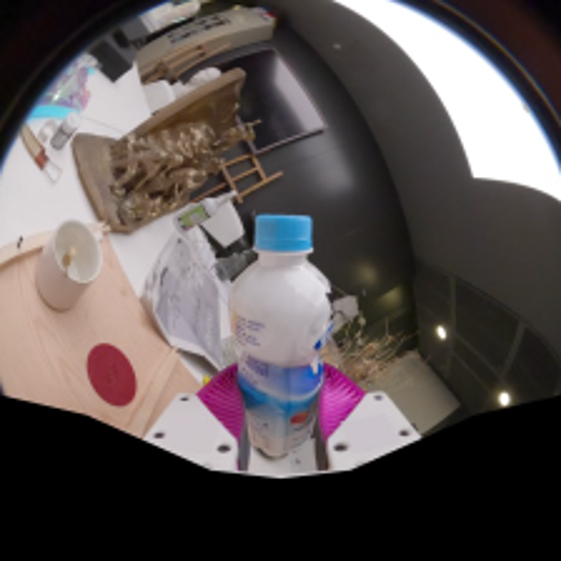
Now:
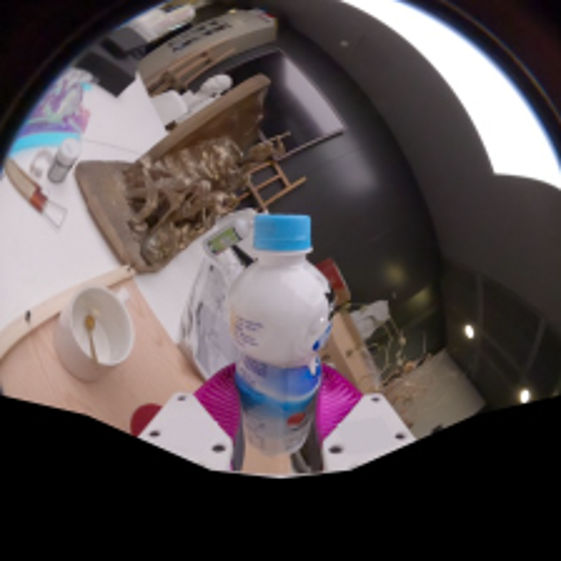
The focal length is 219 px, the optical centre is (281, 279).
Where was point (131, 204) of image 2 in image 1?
[114, 172]
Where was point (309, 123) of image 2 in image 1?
[292, 121]
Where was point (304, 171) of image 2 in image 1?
[281, 165]
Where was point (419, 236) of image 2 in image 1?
[392, 236]
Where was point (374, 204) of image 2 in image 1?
[348, 201]
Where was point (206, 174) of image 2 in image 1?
[181, 151]
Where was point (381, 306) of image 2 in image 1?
[351, 302]
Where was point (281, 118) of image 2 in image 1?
[266, 114]
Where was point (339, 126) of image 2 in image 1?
[320, 125]
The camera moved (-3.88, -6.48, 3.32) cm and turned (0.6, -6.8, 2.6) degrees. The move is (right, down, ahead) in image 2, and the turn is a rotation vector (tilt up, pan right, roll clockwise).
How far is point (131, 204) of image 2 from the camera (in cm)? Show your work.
Same point in image 1: (114, 172)
Lens distortion: too large to triangulate
Depth ≈ 33.3 cm
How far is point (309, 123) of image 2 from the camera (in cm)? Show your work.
Same point in image 1: (292, 121)
Lens distortion: too large to triangulate
Depth ≈ 189.0 cm
